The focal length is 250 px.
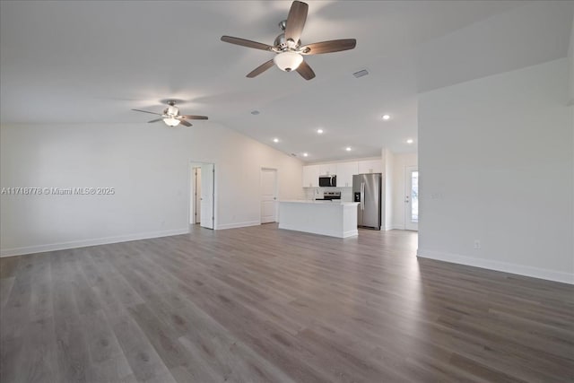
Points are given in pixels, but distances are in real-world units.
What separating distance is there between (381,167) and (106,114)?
727 cm

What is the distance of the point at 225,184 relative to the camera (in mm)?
8047

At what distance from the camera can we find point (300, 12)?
1.93 meters

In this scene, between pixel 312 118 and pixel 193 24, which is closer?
pixel 193 24

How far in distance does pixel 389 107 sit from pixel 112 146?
20.8 ft

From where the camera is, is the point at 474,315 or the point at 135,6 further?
the point at 474,315

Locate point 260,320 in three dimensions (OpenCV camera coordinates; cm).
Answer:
(-25, 123, 237)

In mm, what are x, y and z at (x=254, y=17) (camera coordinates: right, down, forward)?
(-303, -1612, 2305)

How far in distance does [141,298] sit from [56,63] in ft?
8.67

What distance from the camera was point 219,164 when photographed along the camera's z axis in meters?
7.89

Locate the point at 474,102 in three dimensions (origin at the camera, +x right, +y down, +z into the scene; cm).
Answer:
(304, -144, 403)

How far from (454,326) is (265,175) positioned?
7.80 meters

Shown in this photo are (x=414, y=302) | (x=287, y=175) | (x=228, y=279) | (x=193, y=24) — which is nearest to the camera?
(x=193, y=24)

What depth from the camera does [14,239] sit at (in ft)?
15.7

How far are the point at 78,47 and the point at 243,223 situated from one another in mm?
6695

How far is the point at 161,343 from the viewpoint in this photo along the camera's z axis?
2.03m

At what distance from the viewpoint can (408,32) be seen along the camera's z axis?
2.86 meters

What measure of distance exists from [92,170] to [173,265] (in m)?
3.41

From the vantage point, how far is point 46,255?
190 inches

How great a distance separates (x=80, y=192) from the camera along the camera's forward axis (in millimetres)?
5469

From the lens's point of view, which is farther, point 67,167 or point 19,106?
point 67,167

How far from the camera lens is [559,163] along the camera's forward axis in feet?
11.1

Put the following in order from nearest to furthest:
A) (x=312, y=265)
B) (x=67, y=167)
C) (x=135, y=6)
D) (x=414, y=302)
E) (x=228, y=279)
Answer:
(x=135, y=6) < (x=414, y=302) < (x=228, y=279) < (x=312, y=265) < (x=67, y=167)
